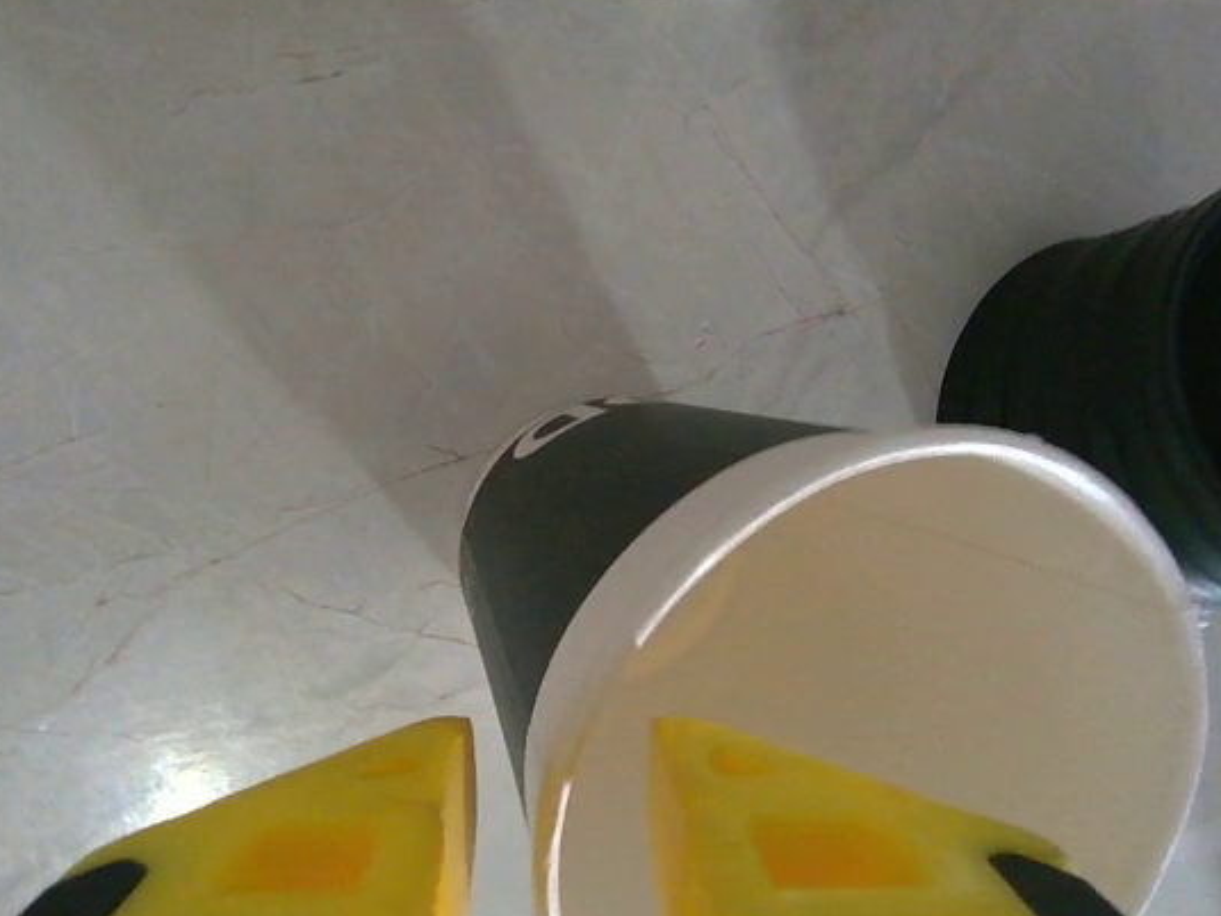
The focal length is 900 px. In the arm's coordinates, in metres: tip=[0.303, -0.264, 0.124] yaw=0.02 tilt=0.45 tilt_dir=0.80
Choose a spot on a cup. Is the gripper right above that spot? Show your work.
Cup: pixel (864, 634)
Spot straight below the gripper: (562, 767)
Offset right in the picture ≈ 0.069 m
Offset up in the picture ≈ -0.009 m, after correcting for the viewing angle (in raw pixels, the point is above the landing spot)
Picture right, in the arm's axes = (cos(yaw), sin(yaw)) = (cos(0.02), sin(0.02)) = (1.000, 0.020)
Picture up, in the arm's axes = (-sin(yaw), cos(yaw)) = (-0.020, 1.000)
Move = offset right × picture right + offset up × picture up = 0.069 × (1.000, 0.020) + (-0.009) × (-0.020, 1.000) = (0.069, -0.008) m
New position = tip + move = (0.303, -0.264) + (0.069, -0.008) = (0.372, -0.272) m
Distance to move = √(0.069² + (-0.008)²) = 0.069 m
Lined up (within 0.02 m)? 0.069 ≥ 0.02, so no
